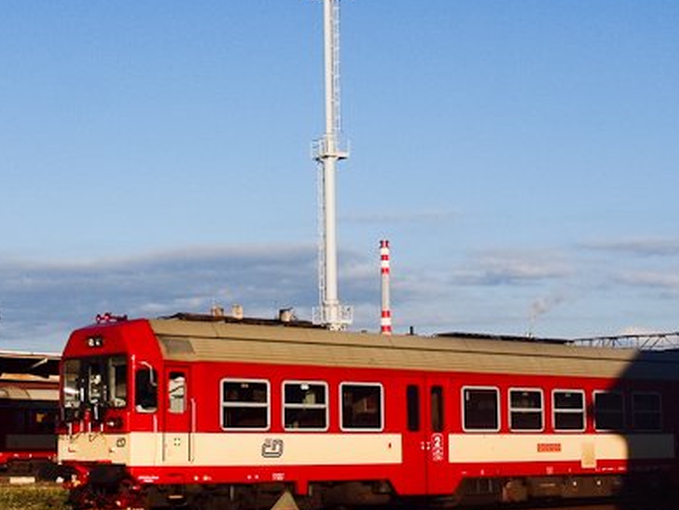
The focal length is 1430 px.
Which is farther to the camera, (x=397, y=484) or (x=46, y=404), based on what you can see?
(x=46, y=404)

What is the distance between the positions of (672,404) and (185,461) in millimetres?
14565

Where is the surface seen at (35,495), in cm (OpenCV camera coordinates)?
(-728, 576, 3420)

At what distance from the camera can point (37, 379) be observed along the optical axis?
4952 centimetres

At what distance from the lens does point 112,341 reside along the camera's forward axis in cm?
2578

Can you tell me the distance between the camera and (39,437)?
162 ft

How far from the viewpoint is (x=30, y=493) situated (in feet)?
115

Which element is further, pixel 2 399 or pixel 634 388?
pixel 2 399

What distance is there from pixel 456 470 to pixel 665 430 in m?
7.37

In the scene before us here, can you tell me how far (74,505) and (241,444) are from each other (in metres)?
3.69

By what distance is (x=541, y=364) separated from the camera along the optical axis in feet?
104

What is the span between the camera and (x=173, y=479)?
81.4 ft

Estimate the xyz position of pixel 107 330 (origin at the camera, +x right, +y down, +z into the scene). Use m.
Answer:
(-4.25, 1.39, 26.05)

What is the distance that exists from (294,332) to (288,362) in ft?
3.13

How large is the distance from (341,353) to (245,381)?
252cm

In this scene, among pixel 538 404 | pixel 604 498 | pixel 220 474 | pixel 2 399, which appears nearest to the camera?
pixel 220 474

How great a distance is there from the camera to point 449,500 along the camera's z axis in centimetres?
3117

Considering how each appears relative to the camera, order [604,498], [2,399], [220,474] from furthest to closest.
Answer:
[2,399], [604,498], [220,474]

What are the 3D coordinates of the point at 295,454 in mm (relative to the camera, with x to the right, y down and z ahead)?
(-815, 3722, 26659)

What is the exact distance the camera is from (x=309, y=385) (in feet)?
88.6

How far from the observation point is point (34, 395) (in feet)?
160

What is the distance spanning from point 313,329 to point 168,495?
4.81 metres

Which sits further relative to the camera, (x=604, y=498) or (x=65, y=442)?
(x=604, y=498)
